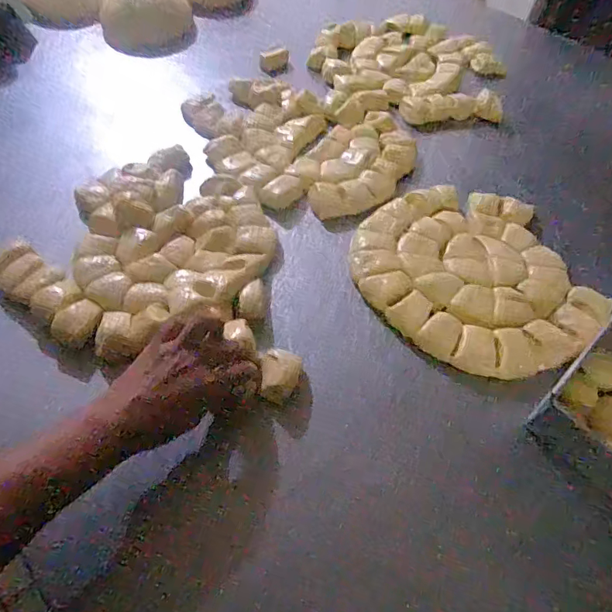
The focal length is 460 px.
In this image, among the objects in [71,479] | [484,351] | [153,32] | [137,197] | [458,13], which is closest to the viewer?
[71,479]

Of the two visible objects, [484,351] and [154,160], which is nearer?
[484,351]

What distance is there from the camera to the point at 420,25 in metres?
0.89

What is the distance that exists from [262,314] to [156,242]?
0.538 feet

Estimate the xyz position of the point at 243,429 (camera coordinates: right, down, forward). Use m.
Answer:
(-0.056, 0.112, 0.412)

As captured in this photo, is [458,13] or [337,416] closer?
[337,416]

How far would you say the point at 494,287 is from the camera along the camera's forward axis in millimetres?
512

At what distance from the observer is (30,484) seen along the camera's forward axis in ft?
0.96

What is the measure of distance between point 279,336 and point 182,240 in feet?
0.55

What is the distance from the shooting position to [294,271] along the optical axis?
1.772 feet

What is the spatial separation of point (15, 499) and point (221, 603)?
0.17 m

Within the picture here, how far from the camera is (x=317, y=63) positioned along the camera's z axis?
79.5cm

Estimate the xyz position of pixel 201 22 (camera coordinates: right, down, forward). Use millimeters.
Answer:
(-205, -556, 895)

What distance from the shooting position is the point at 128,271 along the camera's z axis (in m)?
0.50

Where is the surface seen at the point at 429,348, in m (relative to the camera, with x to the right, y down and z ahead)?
(0.128, 0.044, 0.472)

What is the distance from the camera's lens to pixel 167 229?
547 millimetres

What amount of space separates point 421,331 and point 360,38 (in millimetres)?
634

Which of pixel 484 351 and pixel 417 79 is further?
pixel 417 79

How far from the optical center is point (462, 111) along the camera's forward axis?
726 millimetres

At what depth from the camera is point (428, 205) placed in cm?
58.6

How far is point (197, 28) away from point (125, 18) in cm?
13.5

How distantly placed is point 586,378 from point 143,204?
522 mm

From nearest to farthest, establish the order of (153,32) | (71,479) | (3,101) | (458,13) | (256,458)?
(71,479) < (256,458) < (3,101) < (153,32) < (458,13)
